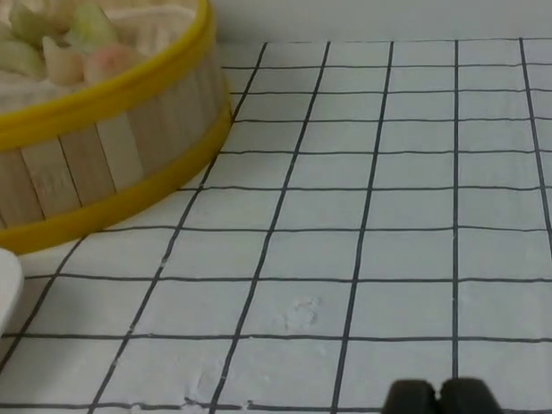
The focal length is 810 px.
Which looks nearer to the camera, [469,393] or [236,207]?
[469,393]

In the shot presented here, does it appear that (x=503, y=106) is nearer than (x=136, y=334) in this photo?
No

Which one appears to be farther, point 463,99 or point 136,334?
point 463,99

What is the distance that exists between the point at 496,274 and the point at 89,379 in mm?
179

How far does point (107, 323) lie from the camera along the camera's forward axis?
374mm

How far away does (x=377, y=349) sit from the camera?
0.332 metres

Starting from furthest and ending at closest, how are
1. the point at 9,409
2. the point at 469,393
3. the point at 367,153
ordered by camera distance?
the point at 367,153
the point at 9,409
the point at 469,393

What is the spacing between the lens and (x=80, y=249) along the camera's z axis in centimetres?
42.4

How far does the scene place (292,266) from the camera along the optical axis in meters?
0.387

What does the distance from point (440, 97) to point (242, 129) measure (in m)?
0.127

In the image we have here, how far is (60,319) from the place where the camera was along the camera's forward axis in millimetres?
380

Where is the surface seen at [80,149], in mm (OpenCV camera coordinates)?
(-92, -27, 414)

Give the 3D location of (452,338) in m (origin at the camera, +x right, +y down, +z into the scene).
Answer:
(0.073, 0.055, 0.330)

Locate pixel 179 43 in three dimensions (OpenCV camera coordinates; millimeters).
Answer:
(-50, -86, 445)

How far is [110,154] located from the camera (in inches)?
16.68

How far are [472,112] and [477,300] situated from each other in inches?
7.06

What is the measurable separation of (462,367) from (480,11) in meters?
0.340

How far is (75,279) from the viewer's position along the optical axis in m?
0.403

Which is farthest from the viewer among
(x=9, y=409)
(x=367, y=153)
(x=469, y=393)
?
(x=367, y=153)

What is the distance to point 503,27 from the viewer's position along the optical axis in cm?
58.0

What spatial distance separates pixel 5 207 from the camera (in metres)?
0.414

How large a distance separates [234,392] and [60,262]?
0.133 metres

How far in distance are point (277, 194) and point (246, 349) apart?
11.9 centimetres
